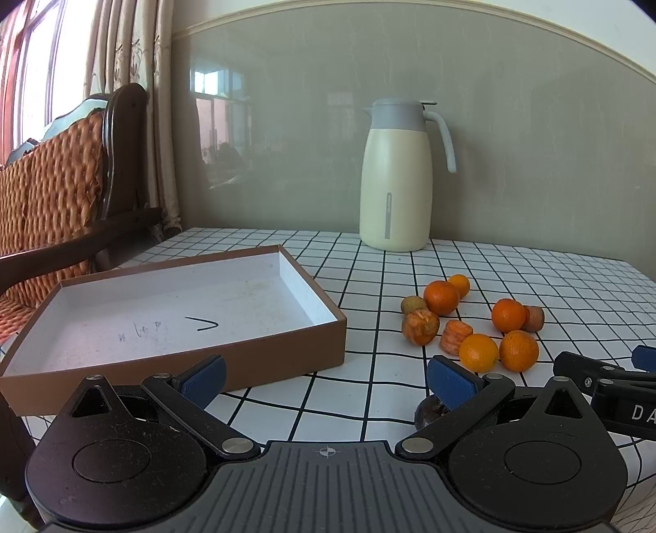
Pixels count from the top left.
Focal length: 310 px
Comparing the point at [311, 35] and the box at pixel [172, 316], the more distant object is the point at [311, 35].
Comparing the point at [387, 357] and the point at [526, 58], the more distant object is the point at [526, 58].
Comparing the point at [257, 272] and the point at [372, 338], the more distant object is the point at [257, 272].
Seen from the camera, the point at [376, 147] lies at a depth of 19 inches.
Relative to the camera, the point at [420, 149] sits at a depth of 18 inches.
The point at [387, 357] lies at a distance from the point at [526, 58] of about 28 inches.
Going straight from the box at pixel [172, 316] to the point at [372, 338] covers 9 inches.
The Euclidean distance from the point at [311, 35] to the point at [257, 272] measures 22 inches.
